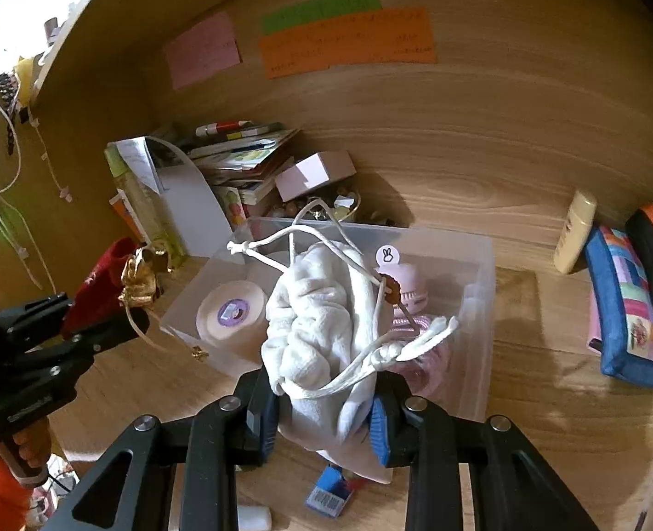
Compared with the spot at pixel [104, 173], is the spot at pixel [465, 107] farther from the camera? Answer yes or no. no
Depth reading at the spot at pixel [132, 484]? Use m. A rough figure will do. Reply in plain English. By my estimate, the spot at pixel [132, 484] is 0.04 m from the camera.
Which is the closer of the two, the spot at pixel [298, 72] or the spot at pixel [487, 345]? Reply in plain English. From the camera's viewpoint, the closer of the spot at pixel [298, 72] and the spot at pixel [487, 345] is the spot at pixel [487, 345].
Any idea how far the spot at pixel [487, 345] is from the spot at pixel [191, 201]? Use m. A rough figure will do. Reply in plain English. In the real scene, the spot at pixel [487, 345] and the spot at pixel [191, 201] are separated by 0.35 m, point to point.
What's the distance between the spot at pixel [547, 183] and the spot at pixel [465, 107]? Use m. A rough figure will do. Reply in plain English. Between the spot at pixel [547, 183] and the spot at pixel [465, 107], the distance is 0.13 m.
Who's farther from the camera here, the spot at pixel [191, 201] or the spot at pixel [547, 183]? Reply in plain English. Checking the spot at pixel [191, 201] against the spot at pixel [547, 183], the farther from the camera turns out to be the spot at pixel [191, 201].
